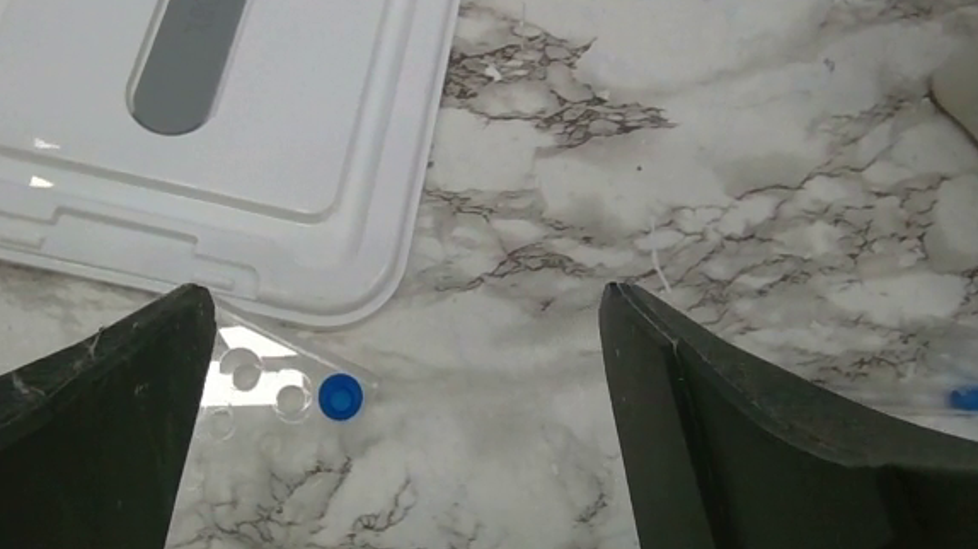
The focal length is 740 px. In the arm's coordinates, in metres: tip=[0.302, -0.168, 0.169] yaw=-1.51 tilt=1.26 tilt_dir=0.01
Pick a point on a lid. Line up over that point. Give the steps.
Lid: pixel (155, 123)
Going straight down, the gripper lands at: (360, 398)
Gap right in the image ≈ -0.088 m
Gap up in the image ≈ 0.106 m
Image right, in the arm's axes = (cos(yaw), sin(yaw)) = (cos(-1.51), sin(-1.51)) = (0.061, -0.998)
Image up, in the arm's axes = (-sin(yaw), cos(yaw)) = (0.998, 0.061)
Move = gap right * image right + gap up * image up = -0.088 * (0.061, -0.998) + 0.106 * (0.998, 0.061) = (0.100, 0.094) m
Target = tip + move = (0.302, -0.168) + (0.100, 0.094) = (0.402, -0.074) m
Distance to move = sqrt(0.100^2 + 0.094^2) = 0.137 m
Lined up to begin with (within 0.02 m)? 0.137 >= 0.02, so no
